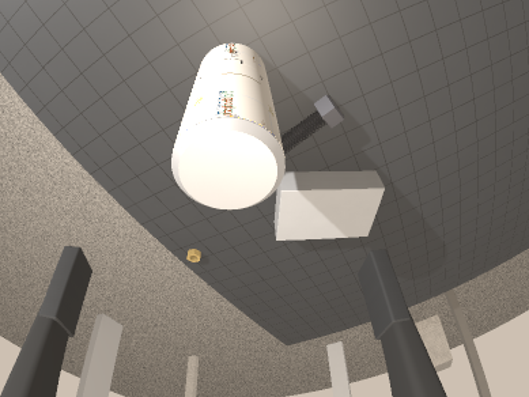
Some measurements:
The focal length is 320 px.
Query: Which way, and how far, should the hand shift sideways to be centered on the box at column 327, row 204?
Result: right: 0.095 m
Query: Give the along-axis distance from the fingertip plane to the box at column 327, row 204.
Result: around 0.146 m
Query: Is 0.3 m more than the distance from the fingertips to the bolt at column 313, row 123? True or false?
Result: true
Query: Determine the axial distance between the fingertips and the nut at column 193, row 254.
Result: around 0.168 m
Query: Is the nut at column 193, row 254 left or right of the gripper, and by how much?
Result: left: 0.043 m
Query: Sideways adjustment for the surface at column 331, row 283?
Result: right: 0.150 m
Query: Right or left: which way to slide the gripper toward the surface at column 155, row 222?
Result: left
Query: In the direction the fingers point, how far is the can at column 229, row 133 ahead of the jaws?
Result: around 0.046 m
